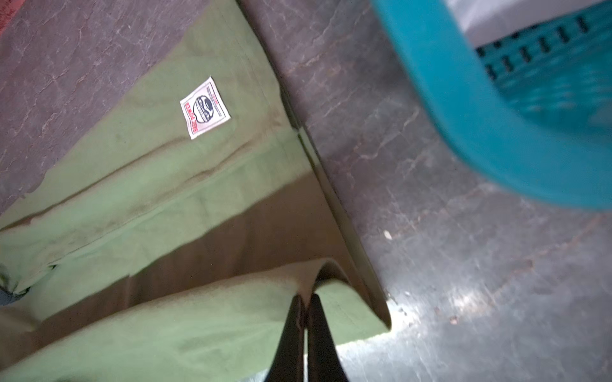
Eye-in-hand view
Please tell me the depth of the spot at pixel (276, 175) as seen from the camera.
173 millimetres.

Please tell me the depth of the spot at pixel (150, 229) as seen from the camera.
208 millimetres.

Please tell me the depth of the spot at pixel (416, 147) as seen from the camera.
146 millimetres.

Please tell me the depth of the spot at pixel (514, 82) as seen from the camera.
125 millimetres.

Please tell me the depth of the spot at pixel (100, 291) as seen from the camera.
231 millimetres.

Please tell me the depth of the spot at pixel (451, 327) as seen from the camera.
142 millimetres.

